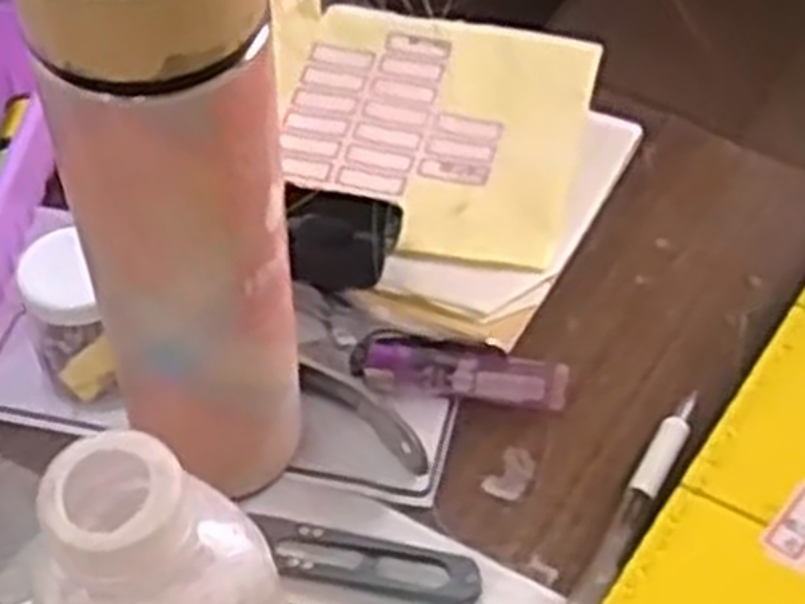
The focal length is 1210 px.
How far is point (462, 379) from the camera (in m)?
0.462
